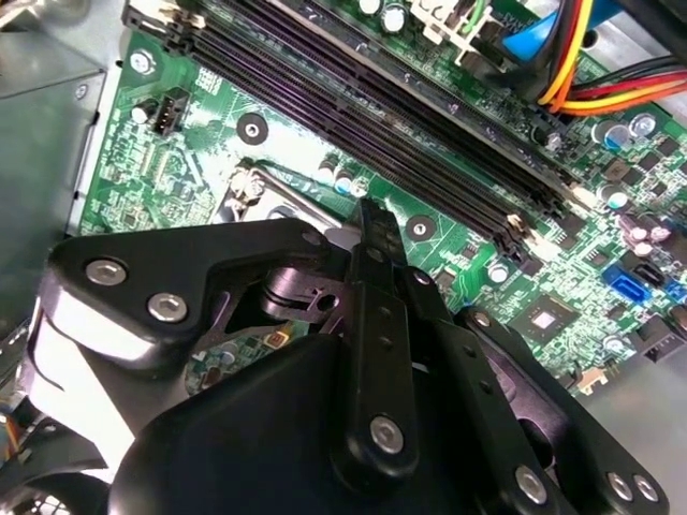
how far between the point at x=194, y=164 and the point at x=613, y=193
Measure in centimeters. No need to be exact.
Just about 16 cm.

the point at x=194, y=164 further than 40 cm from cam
Nope

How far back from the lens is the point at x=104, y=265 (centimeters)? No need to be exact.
Its depth is about 7 cm.

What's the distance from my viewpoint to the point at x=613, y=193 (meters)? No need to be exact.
Around 0.15 m.

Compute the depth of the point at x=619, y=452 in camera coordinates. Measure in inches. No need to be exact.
The camera is 4 in from the point at x=619, y=452.

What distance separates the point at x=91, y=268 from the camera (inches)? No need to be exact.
The camera is 3 in from the point at x=91, y=268.

